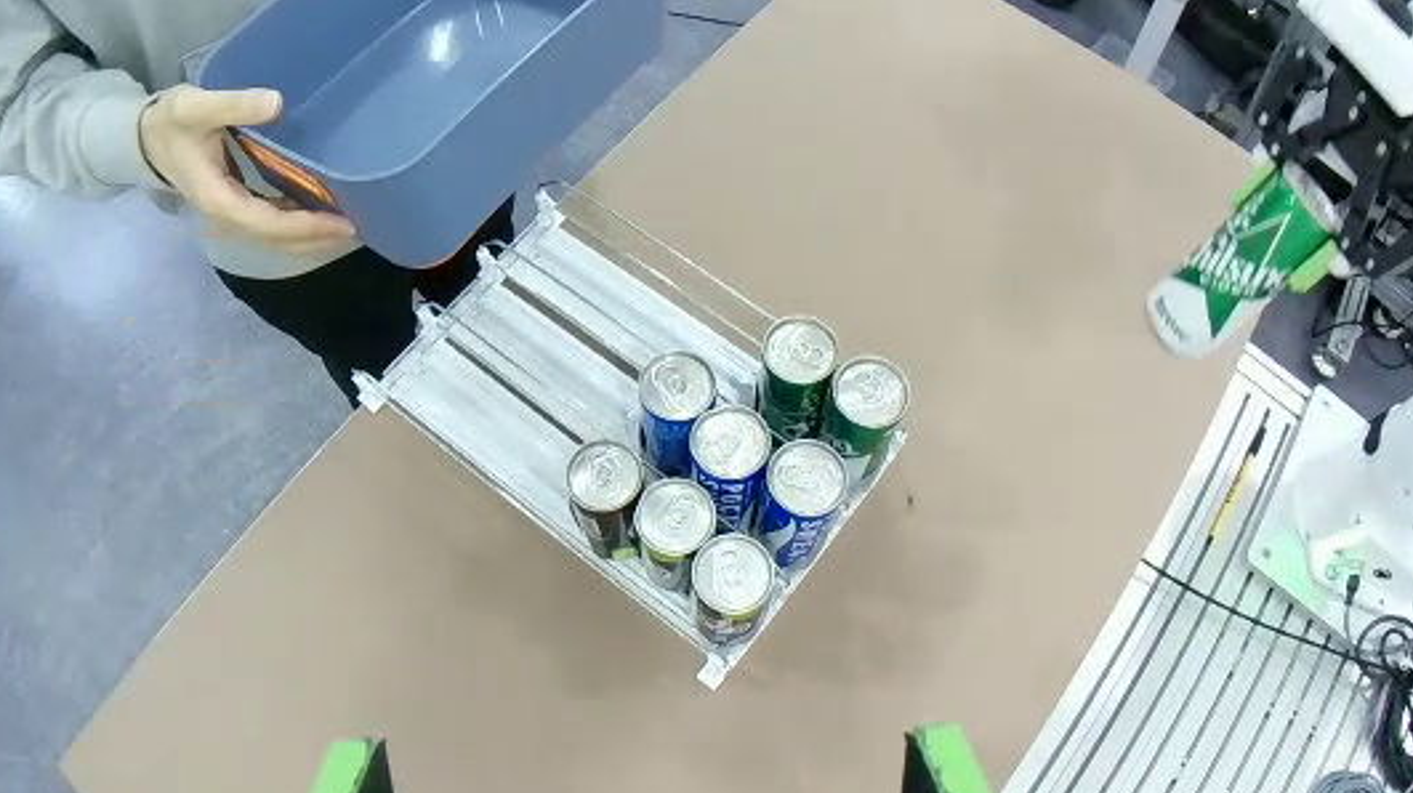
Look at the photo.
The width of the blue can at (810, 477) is forty-seven millimetres.
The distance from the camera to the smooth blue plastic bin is six hundred fifty-six millimetres.
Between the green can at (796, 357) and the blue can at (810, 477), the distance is eighty-five millimetres.
